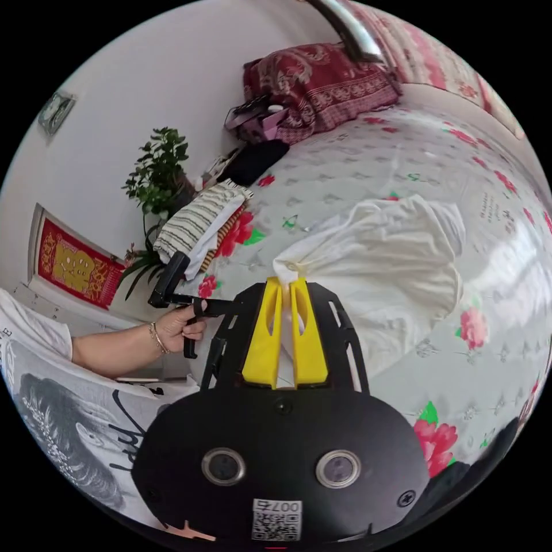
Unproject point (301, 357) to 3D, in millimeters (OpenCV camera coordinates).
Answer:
(12, 33, 65)

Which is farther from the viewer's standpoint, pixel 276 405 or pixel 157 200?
pixel 157 200

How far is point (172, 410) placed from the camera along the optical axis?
0.132 feet

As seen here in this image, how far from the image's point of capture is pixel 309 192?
47.6 centimetres

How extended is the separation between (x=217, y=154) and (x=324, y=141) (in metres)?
0.832

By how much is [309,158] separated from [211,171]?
794 mm

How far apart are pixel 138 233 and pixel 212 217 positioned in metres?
0.988

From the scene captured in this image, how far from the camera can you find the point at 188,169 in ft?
3.105

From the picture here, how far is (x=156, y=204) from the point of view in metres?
0.539

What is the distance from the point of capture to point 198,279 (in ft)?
1.743

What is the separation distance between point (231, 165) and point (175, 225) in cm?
55.1

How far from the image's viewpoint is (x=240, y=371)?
0.201 feet

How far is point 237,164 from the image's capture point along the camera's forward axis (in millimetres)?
694

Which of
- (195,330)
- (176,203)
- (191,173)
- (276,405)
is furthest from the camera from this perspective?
(191,173)

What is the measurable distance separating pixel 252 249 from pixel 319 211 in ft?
0.736

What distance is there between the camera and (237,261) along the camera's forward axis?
480 millimetres

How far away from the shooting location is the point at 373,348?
0.236 metres

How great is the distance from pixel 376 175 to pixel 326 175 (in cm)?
17.4

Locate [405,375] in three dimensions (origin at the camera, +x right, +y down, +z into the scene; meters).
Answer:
(0.223, 0.160, 0.193)

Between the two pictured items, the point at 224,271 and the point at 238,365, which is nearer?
the point at 238,365

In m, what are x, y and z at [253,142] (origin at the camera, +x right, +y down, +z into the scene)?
(-0.132, -0.897, 0.814)

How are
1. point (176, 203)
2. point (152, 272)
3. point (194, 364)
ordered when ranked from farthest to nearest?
point (152, 272), point (176, 203), point (194, 364)

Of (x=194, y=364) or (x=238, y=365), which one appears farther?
(x=194, y=364)
